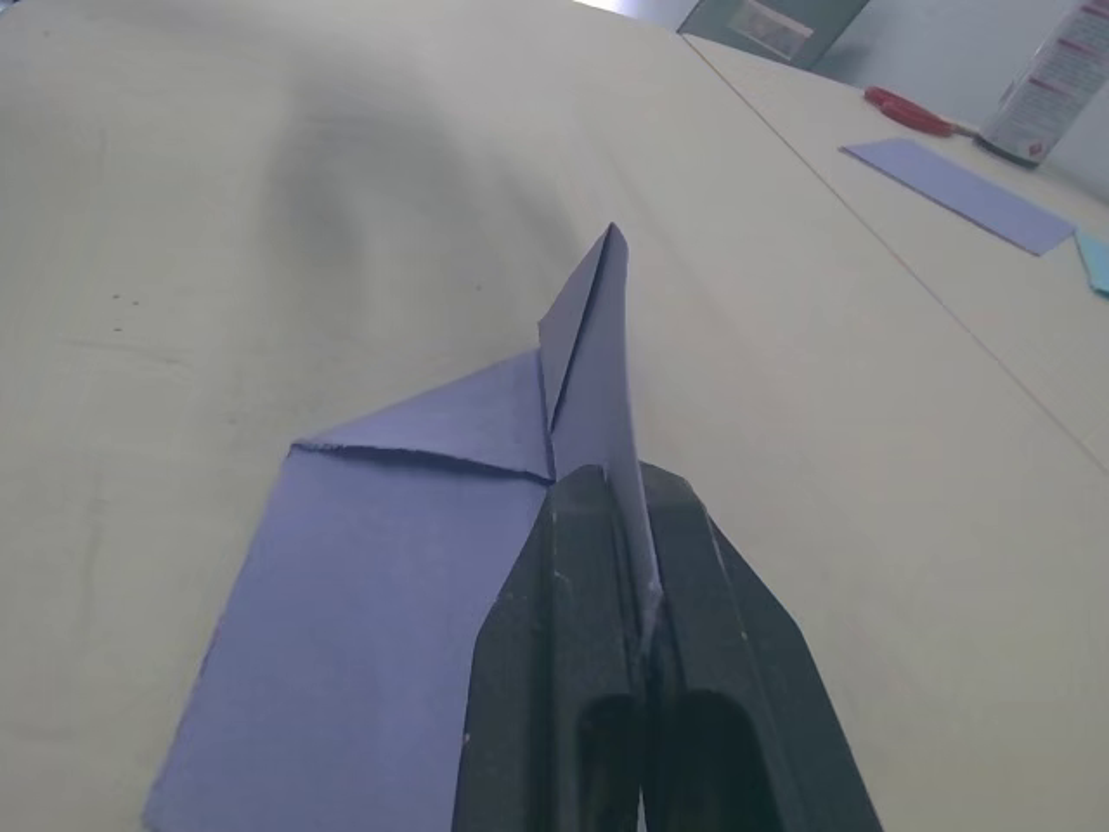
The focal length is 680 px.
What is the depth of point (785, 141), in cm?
42.3
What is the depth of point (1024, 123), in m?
0.595
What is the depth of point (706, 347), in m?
0.211
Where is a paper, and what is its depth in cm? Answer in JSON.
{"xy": [979, 200], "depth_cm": 47.1}
